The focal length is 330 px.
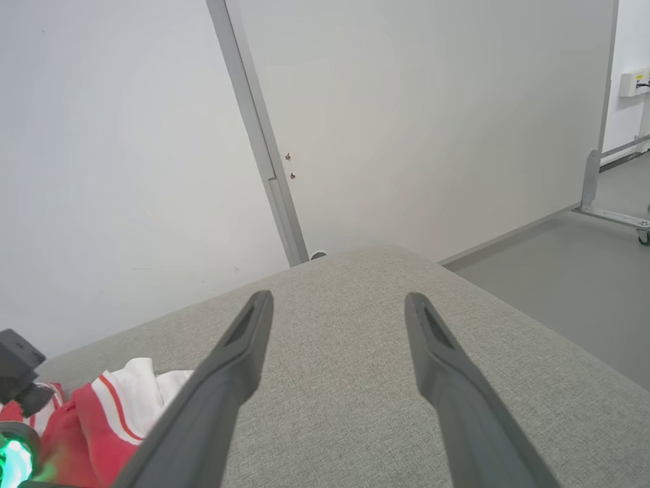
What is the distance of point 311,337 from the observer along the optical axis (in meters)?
0.319

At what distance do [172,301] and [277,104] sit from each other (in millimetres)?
385

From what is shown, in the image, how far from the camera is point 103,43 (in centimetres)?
43.5

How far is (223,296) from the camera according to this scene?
1.442ft

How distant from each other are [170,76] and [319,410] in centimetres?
48.5

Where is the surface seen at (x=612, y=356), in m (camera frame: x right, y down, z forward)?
(0.549, 0.216, 0.608)

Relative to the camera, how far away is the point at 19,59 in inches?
16.01

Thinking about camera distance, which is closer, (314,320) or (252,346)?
(252,346)

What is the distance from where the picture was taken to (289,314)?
35.9 cm

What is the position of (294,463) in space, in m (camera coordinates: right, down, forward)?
(-0.020, 0.143, 0.217)

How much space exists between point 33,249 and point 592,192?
1319mm

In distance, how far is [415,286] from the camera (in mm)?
359

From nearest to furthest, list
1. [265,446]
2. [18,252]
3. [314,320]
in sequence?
[265,446] → [314,320] → [18,252]

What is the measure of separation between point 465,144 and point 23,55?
2.571ft

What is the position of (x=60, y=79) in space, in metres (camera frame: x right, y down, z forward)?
(-0.346, -0.215, 0.430)

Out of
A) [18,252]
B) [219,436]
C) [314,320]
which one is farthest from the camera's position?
[18,252]

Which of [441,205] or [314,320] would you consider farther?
[441,205]

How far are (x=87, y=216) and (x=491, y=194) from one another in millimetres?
848

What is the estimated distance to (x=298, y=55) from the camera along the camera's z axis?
1.858ft

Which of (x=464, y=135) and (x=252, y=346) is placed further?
(x=464, y=135)

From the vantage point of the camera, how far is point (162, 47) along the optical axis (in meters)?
0.465

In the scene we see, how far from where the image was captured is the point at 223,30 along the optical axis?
1.634 feet

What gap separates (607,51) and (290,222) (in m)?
0.939
